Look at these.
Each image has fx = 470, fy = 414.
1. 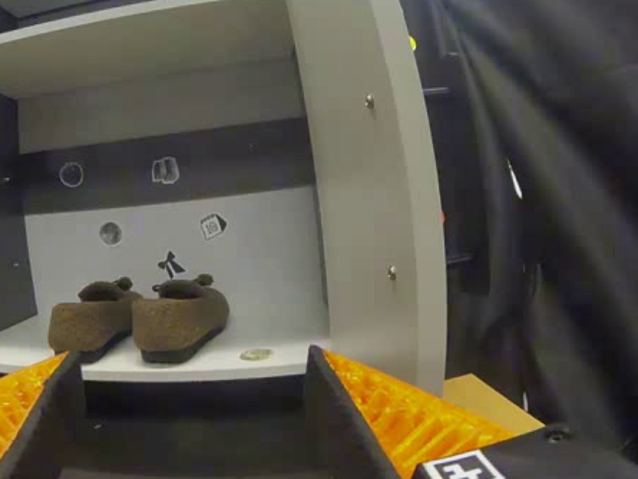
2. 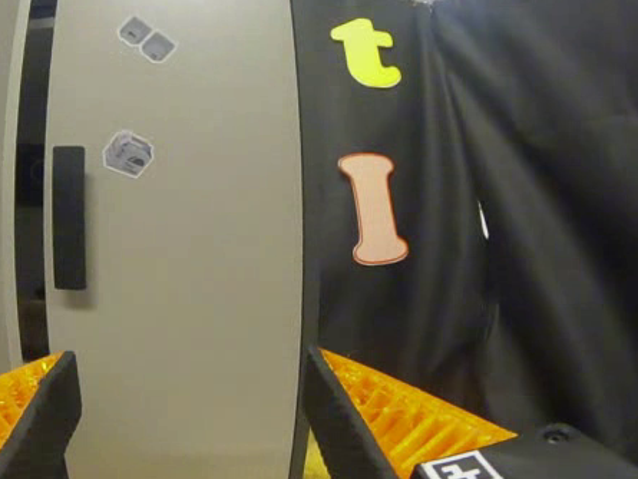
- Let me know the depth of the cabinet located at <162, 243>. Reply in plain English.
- I'd estimate 15.5 in.
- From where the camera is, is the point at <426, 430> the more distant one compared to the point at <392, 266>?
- No.
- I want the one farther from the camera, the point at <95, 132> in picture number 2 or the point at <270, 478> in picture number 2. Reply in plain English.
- That would be the point at <270, 478> in picture number 2.
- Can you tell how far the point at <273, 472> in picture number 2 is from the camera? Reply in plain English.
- Roughly 17.4 in from the viewpoint.
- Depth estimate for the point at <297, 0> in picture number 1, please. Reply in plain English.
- 14.9 in.
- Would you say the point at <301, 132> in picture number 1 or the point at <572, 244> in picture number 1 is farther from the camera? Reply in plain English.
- That would be the point at <572, 244> in picture number 1.
